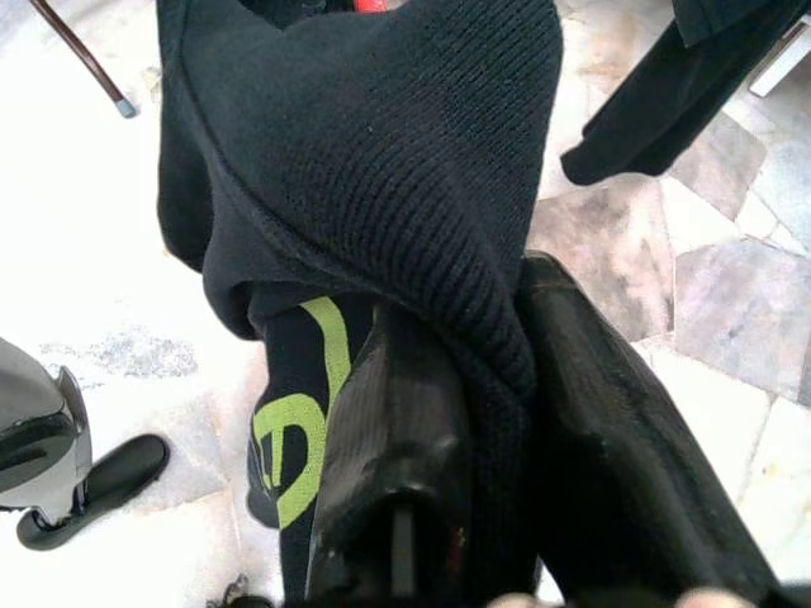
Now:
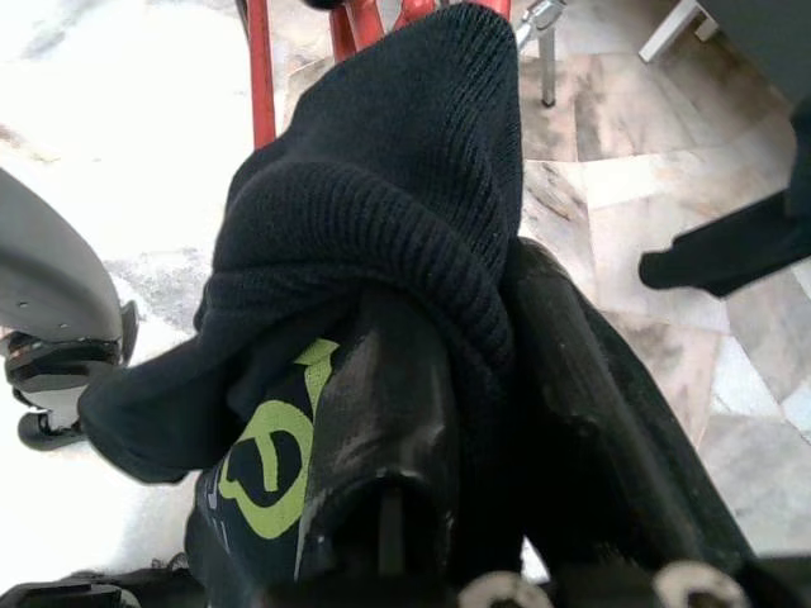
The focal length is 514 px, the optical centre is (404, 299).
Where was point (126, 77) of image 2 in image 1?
out of view
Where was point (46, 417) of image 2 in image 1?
[39, 514]
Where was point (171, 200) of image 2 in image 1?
[81, 258]
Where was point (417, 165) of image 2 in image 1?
moved
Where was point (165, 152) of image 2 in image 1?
[54, 213]
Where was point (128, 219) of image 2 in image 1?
[45, 293]
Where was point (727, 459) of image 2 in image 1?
[705, 290]
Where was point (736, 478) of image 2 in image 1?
[718, 304]
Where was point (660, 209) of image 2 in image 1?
[562, 83]
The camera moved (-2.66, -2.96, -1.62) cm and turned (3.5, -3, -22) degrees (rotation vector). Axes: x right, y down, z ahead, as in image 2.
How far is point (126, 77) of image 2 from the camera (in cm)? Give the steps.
In image 1: out of view, so can't triangulate
Depth ≈ 93.3 cm
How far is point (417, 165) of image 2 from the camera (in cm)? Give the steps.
In image 1: it moved, so can't triangulate
Depth ≈ 7.7 cm
